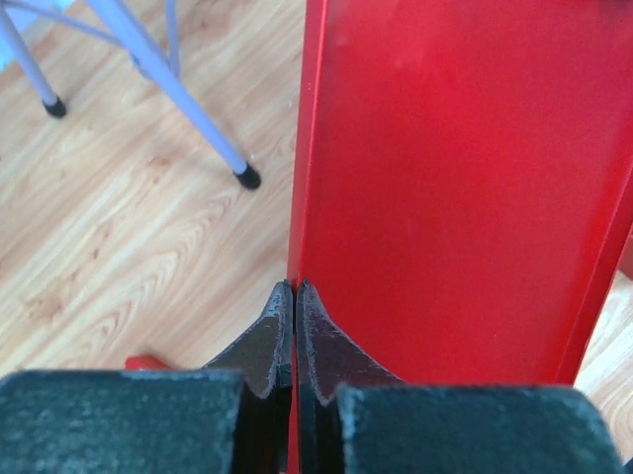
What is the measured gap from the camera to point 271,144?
41.7 cm

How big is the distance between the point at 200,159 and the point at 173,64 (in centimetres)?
9.3

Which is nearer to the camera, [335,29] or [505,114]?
[335,29]

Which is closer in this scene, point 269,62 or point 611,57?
point 611,57

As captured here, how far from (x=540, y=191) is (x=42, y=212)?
0.462 meters

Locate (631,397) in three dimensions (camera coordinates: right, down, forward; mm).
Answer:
(241, 123, 332)

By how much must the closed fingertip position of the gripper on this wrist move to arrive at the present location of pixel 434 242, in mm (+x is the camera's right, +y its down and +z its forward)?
(59, -16, 39)

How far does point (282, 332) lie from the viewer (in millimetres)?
97

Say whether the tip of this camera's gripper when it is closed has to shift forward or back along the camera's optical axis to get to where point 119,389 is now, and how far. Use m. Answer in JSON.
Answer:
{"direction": "back", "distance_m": 0.116}

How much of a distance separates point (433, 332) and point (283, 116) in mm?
286

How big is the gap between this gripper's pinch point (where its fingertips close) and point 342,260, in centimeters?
3.1

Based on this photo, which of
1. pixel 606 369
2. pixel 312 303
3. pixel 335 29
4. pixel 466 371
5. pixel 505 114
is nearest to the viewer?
pixel 312 303

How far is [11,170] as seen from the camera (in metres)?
0.455

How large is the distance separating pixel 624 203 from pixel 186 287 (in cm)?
33.9

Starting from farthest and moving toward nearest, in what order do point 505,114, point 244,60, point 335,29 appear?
point 244,60, point 505,114, point 335,29

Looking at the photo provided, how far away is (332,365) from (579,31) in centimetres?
17.9

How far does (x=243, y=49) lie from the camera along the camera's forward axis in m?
0.443

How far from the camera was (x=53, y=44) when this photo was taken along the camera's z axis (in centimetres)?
48.1

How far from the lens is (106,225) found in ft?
1.397

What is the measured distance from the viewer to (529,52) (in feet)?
0.566

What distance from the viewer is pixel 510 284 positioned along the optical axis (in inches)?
8.47

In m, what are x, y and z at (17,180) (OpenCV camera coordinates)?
(-0.328, -0.062, 0.452)

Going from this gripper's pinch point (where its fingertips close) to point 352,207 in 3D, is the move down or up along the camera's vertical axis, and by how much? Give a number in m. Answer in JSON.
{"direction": "up", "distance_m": 0.030}

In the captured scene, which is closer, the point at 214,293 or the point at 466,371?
the point at 466,371

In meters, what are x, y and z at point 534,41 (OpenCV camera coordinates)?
(0.086, -0.077, 0.172)

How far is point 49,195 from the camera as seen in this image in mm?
443

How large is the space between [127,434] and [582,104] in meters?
0.220
